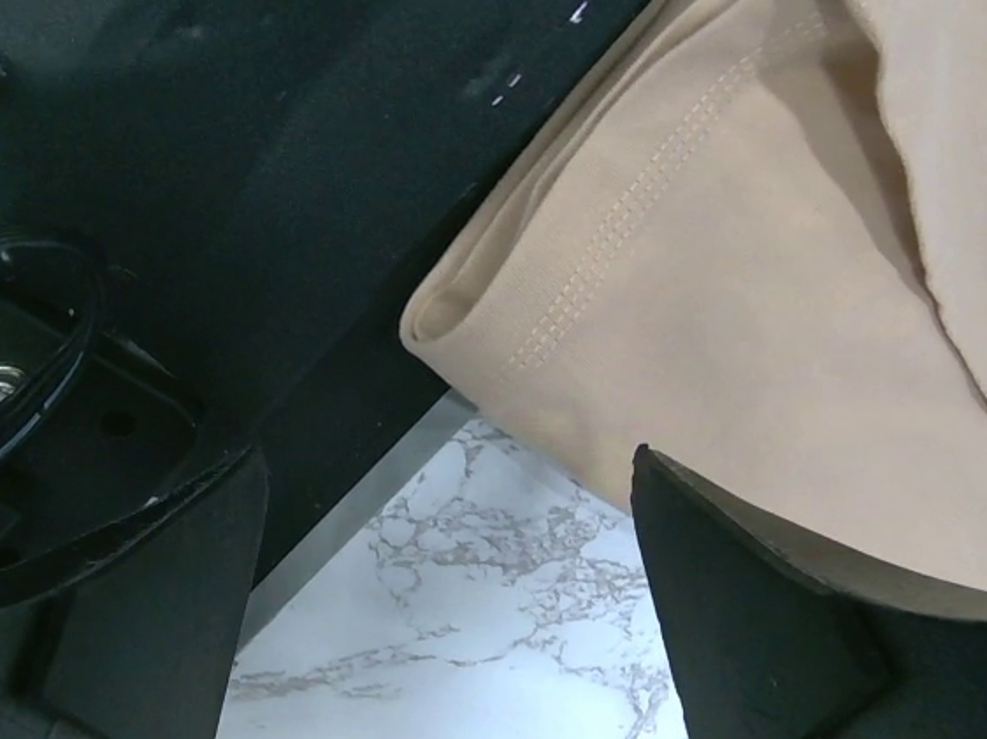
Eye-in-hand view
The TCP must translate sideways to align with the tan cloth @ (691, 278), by 0.059m to the right.
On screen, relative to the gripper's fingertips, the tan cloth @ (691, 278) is higher.
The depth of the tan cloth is 0.165m.
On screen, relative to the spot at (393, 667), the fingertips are higher.
